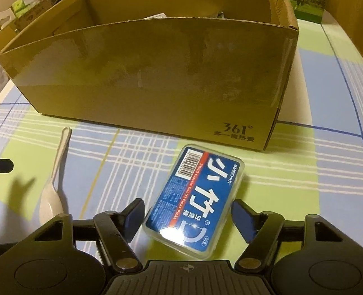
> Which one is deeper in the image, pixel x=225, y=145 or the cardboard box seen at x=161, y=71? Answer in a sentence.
Between pixel x=225, y=145 and the cardboard box seen at x=161, y=71, the one that lies farther from the camera is pixel x=225, y=145.
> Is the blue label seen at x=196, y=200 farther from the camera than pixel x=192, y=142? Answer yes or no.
no
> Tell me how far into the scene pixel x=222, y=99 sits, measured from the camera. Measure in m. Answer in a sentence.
From the lens, pixel x=222, y=99 is about 0.154 metres away.
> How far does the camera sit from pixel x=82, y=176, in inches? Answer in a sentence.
The distance between the lens and pixel x=82, y=176 is 8.4 inches.
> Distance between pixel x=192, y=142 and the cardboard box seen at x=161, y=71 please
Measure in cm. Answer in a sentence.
The distance of pixel x=192, y=142 from the cardboard box seen at x=161, y=71 is about 9.0 centimetres.
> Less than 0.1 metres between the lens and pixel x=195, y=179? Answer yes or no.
no
